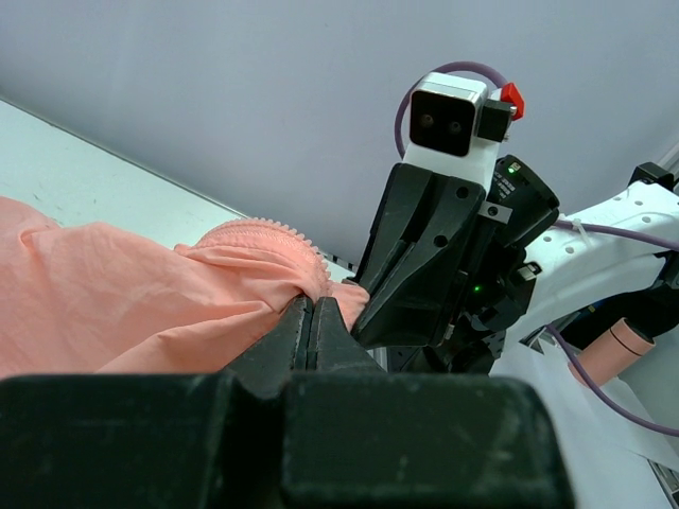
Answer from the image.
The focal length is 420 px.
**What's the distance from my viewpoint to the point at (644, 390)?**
849 mm

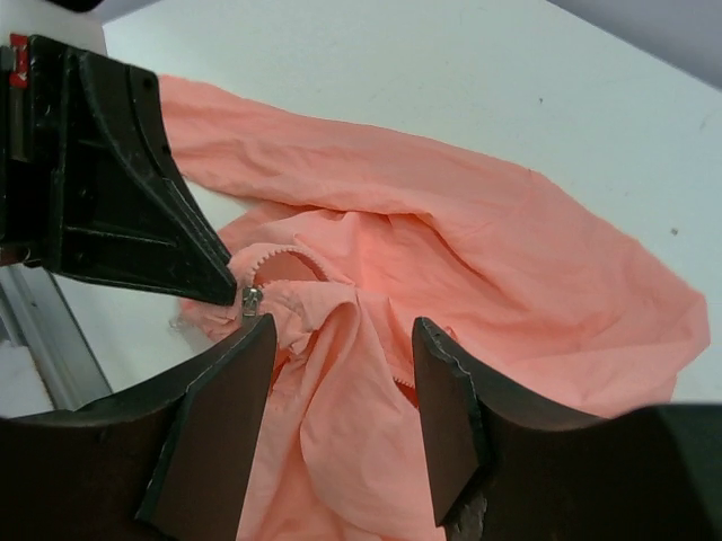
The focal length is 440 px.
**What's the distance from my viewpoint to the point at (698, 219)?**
421 mm

